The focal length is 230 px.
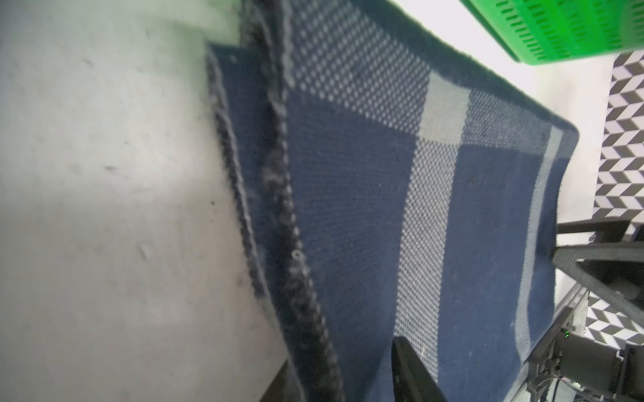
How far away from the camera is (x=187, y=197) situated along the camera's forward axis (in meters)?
0.07

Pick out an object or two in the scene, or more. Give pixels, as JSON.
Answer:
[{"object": "cloth", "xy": [366, 208]}]

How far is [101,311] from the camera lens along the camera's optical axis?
5.8 centimetres

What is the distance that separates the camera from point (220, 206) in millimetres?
72

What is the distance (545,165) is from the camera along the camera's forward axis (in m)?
0.18

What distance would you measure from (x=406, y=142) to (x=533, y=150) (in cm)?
13.9

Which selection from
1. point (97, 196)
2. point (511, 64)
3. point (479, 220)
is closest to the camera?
point (97, 196)

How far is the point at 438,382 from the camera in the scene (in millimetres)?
124

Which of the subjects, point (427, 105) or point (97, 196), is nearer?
point (97, 196)

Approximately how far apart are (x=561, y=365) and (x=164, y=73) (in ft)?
1.60

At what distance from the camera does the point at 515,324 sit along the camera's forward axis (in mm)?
180

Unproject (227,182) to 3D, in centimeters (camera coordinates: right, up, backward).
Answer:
(-3.3, 0.7, -7.4)

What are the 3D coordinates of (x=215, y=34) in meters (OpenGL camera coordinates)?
(-0.034, 0.047, -0.067)

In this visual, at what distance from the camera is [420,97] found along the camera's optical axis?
0.274 ft

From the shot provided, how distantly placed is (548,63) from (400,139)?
15.8cm

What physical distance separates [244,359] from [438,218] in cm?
9.8

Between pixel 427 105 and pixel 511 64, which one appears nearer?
pixel 427 105

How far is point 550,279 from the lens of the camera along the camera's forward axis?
0.722 feet
